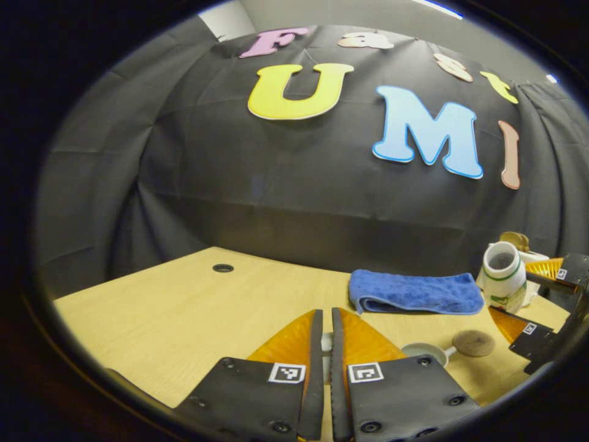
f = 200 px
am i right that pixel (353, 310) is further from camera than pixel (302, 214)
(A) No
(B) Yes
Answer:
(A) No
Depth to pixel (446, 309), please.
(A) 29.9 centimetres
(B) 48.9 centimetres
Answer:
(A) 29.9 centimetres
Could you estimate how far pixel (465, 261) is from the camera?
(A) 91.1 centimetres
(B) 180.1 centimetres
(C) 356.1 centimetres
(D) 46.1 centimetres
Answer:
(D) 46.1 centimetres
Please report the distance between the lens and pixel (336, 361).
(A) 13.8 centimetres
(B) 1.5 centimetres
(C) 3.2 centimetres
(D) 6.6 centimetres
Answer:
(D) 6.6 centimetres
